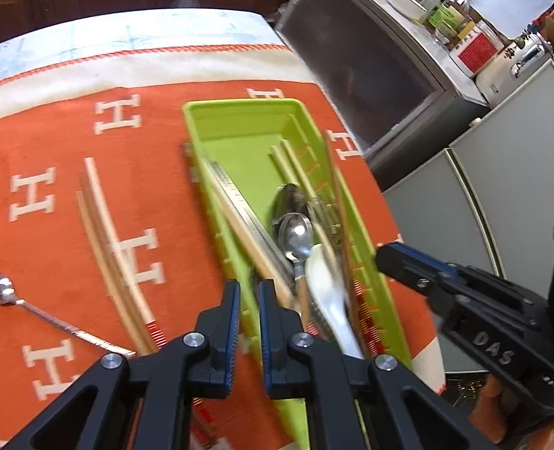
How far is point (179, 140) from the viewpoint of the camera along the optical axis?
23.7 centimetres

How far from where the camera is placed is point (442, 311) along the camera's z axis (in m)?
0.10

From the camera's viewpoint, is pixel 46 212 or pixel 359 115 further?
pixel 359 115

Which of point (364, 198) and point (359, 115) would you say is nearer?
point (364, 198)

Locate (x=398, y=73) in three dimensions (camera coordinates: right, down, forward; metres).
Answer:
(0.285, -0.339, 0.505)

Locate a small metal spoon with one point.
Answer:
(6,291)

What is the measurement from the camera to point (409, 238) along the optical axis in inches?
24.52

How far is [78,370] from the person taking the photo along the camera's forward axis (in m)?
0.14

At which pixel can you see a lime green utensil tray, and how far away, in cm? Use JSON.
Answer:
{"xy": [242, 112], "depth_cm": 23.5}

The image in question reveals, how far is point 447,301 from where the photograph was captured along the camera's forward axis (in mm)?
103

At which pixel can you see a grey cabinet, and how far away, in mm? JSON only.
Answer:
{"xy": [370, 68], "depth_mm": 562}

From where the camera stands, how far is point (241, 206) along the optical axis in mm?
213

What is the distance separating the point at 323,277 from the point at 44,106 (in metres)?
0.33

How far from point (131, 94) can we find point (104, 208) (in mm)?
134

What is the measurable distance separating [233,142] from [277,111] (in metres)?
0.05

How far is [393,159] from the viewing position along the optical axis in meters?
0.63

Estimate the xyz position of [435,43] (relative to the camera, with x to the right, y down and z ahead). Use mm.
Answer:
(433, -463, 505)

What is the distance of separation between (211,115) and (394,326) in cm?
24.2

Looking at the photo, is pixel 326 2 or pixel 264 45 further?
pixel 326 2

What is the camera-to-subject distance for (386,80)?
541 millimetres
